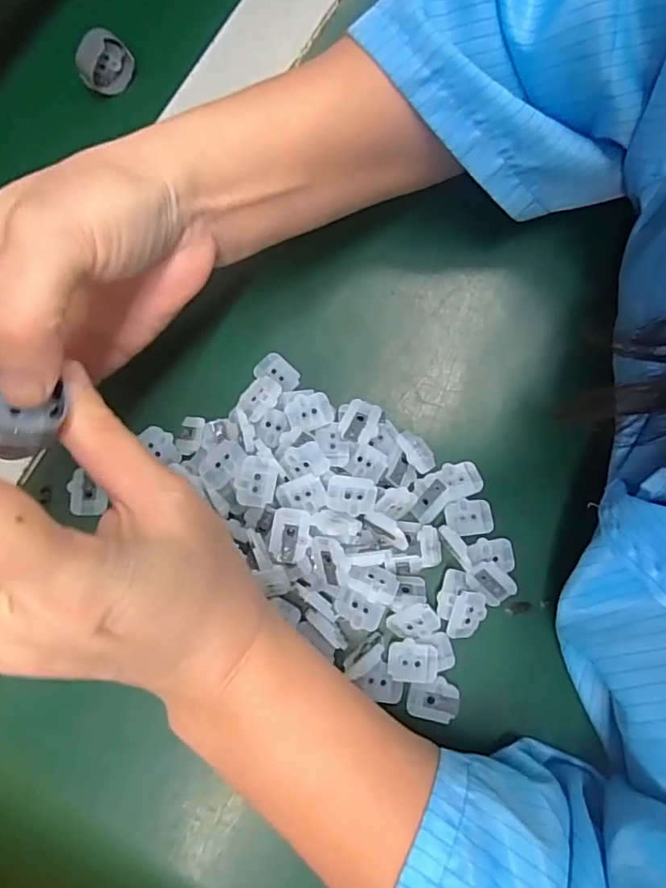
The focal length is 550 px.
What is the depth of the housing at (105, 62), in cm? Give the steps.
Endpoints: (105, 28), (105, 97)
True size ≈ 3.8 cm
Size in the image = 97 - 28 = 69 px
Distance = focal length · true size / size in the image = 550 · 3.8 / 69 = 30.3 cm
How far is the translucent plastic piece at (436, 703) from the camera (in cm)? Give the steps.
Endpoints: (405, 700), (460, 700)
True size ≈ 2.4 cm
Size in the image = 460 - 405 = 55 px
Distance = focal length · true size / size in the image = 550 · 2.4 / 55 = 24.0 cm
